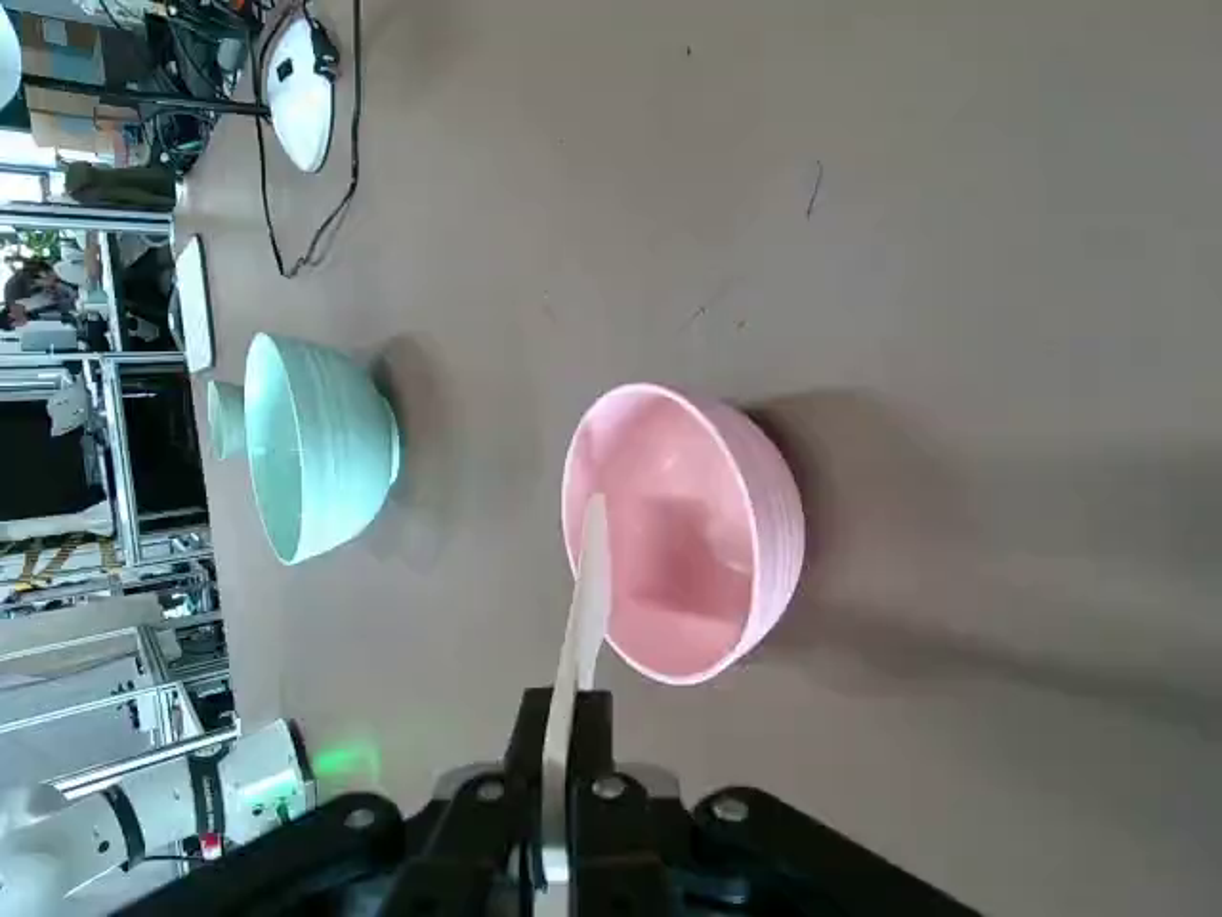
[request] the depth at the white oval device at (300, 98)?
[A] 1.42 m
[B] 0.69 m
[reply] B
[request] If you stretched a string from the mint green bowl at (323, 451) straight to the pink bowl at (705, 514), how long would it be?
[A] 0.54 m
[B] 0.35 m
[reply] B
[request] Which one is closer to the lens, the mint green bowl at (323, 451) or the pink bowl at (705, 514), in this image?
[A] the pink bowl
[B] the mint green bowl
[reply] A
